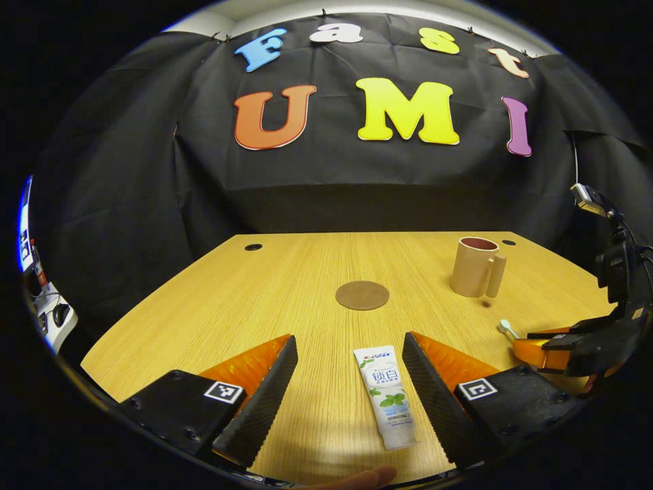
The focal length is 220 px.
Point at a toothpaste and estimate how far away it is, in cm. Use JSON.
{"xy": [386, 397], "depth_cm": 15.5}
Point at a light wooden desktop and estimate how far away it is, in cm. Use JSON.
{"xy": [245, 299], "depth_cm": 32.3}
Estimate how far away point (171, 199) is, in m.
0.504
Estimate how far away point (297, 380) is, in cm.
18.4
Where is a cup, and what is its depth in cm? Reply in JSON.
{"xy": [476, 267], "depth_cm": 29.7}
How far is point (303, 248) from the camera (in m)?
0.557
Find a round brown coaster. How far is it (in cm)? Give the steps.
Pixel: (362, 295)
Edges: (335, 295), (389, 295)
Span in the image = 389 - 335 = 54 px
True span ~ 8.8 cm
Depth = focal length * true span / span in the image = 220 * 8.8 / 54 = 35.9 cm
